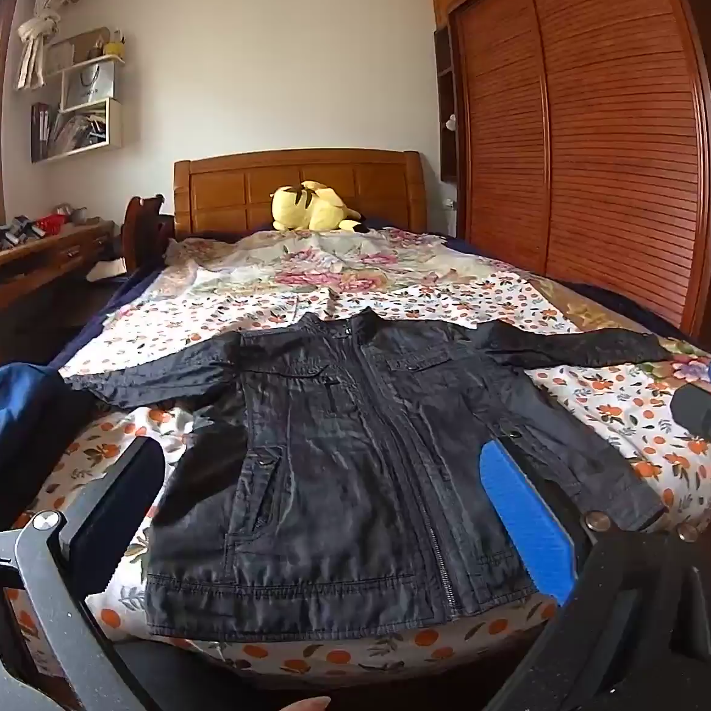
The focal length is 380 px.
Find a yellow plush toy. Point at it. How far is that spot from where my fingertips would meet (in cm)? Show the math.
Where the fingertips would meet: pixel (319, 436), depth ≈ 13.1 cm
Yellow plush toy: pixel (311, 206), depth ≈ 175.9 cm
Ahead = object depth - fingertip depth = 175.9 - 13.1 = 162.8 cm
Right of the fingertips ≈ -4.5 cm
Down from the fingertips ≈ -67.9 cm
Total distance = sqrt(ahead^2 + right^2 + down^2) = sqrt(162.8^2 + (-4.5)^2 + (-67.9)^2) = 176.4 cm
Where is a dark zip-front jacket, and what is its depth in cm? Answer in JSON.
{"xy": [324, 506], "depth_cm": 30.2}
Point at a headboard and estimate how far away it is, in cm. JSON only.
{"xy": [219, 195], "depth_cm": 185.8}
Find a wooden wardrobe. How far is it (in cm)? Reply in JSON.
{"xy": [592, 153], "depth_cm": 81.5}
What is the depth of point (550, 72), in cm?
87.0
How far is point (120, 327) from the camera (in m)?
0.840
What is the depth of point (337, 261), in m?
1.375
